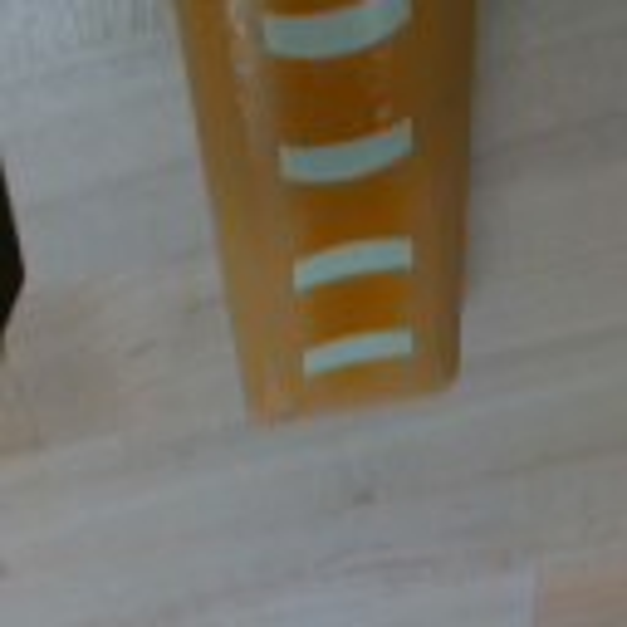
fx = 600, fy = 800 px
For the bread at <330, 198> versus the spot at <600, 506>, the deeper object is the spot at <600, 506>.
